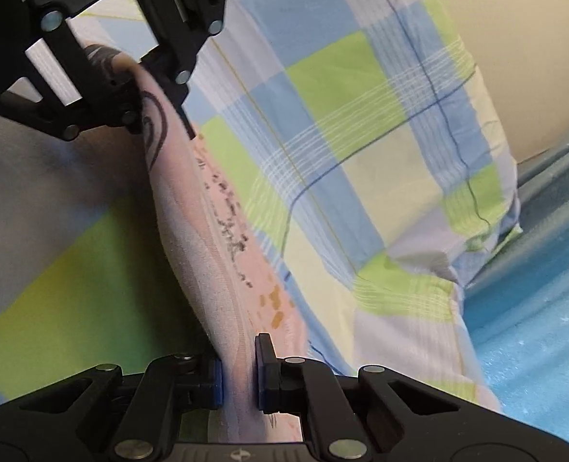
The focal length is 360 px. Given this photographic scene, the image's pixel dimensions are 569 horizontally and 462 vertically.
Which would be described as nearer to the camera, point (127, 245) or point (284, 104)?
point (127, 245)

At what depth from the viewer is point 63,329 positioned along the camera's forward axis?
0.134 m

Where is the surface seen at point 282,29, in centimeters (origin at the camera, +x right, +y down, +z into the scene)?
(0.5, -31.7, 50.3)

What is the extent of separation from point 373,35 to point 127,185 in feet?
1.648

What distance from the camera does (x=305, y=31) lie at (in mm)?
511

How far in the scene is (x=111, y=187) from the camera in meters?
0.203

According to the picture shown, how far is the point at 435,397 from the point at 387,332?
46.8 cm

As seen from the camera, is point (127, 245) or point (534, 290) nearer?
point (127, 245)

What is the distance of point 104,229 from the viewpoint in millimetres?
183

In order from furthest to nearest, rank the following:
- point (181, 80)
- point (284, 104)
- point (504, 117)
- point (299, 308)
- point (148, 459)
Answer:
point (504, 117), point (284, 104), point (299, 308), point (181, 80), point (148, 459)

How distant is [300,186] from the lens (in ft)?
1.937

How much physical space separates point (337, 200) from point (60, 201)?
497mm

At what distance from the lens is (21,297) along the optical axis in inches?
4.82

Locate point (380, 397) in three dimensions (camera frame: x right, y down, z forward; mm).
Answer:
(23, 38, 75)

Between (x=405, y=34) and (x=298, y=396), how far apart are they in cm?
62.7

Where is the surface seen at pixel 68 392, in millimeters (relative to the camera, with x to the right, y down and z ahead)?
(-51, 38, 69)

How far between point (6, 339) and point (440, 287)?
64.7cm

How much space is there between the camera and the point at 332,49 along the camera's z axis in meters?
0.531

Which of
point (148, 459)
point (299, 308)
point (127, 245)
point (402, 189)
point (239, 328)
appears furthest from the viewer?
point (402, 189)

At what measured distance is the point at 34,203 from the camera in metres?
0.147

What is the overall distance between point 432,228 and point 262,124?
370 millimetres

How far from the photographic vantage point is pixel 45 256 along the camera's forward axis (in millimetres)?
142

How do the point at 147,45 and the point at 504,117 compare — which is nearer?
the point at 147,45
